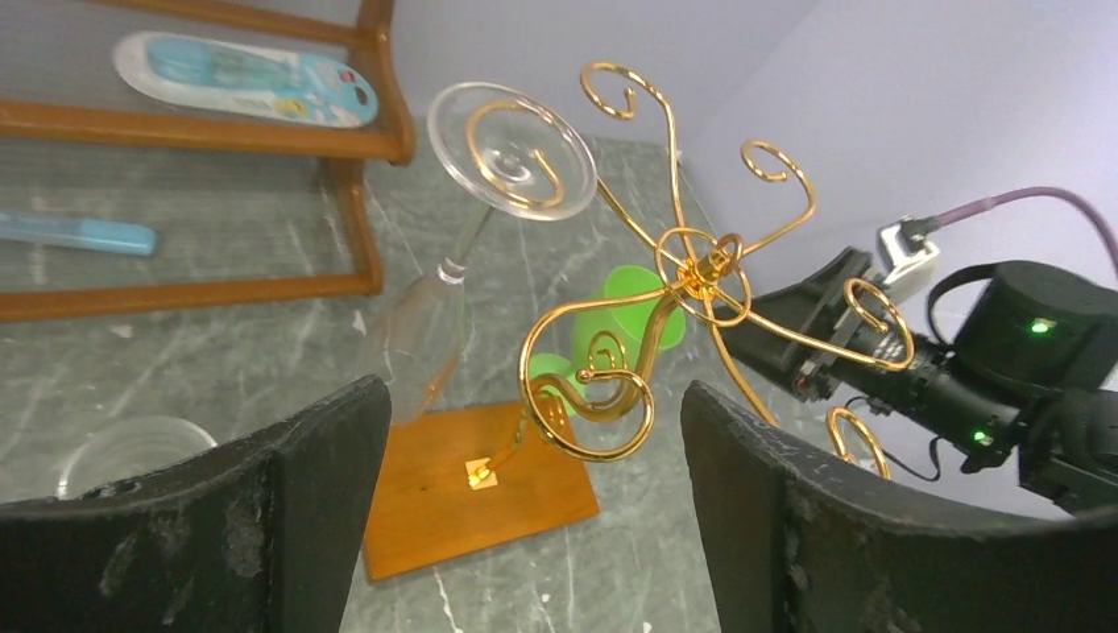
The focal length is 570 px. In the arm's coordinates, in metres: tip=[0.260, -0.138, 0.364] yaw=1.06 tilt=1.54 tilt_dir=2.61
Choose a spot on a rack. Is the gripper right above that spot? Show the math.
Rack: at (48, 121)
Going straight down, the gripper lands at: (307, 611)
Error right in the picture ≈ -0.225 m
Error up in the picture ≈ 0.210 m
Picture right, in the arm's axes = (cos(yaw), sin(yaw)) = (cos(1.06), sin(1.06)) = (0.489, 0.872)
Picture up, in the arm's axes = (-sin(yaw), cos(yaw)) = (-0.872, 0.489)
Move = error right × picture right + error up × picture up = -0.225 × (0.489, 0.872) + 0.210 × (-0.872, 0.489) = (-0.293, -0.094) m
New position = tip + move = (0.260, -0.138) + (-0.293, -0.094) = (-0.033, -0.232) m
Length of the move = √((-0.293)² + (-0.094)²) = 0.308 m
Lined up (within 0.02 m)? 0.308 ≥ 0.02, so no
